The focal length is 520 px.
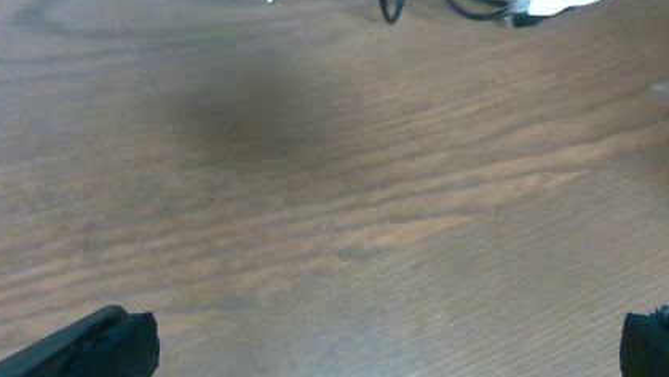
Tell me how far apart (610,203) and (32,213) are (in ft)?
1.337

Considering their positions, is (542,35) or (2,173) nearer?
(2,173)

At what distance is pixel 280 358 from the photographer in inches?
13.23

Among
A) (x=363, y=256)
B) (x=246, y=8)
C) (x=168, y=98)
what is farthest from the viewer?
(x=246, y=8)

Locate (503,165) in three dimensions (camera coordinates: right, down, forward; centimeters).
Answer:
(13.1, -1.8, 38.8)

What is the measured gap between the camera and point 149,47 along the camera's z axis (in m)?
0.397

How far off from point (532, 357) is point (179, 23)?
1.162ft

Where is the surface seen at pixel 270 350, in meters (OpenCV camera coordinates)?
(-0.039, 0.101, 0.337)

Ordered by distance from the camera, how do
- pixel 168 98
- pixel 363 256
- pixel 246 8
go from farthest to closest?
pixel 246 8, pixel 168 98, pixel 363 256

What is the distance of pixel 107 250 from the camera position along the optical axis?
1.147 feet

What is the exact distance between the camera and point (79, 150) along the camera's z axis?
1.209 ft

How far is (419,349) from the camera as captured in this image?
34.3 cm

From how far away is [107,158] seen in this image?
0.368 m

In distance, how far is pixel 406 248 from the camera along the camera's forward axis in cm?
36.3

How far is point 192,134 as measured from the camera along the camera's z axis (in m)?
0.378

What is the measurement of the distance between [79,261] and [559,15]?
423 mm

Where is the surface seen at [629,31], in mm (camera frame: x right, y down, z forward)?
(271, -144, 440)

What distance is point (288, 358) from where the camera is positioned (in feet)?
1.103

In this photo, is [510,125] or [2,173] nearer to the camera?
[2,173]

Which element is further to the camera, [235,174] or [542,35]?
[542,35]

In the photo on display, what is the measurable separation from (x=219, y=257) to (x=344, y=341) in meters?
0.097

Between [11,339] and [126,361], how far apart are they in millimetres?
291

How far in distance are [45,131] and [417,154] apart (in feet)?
0.845
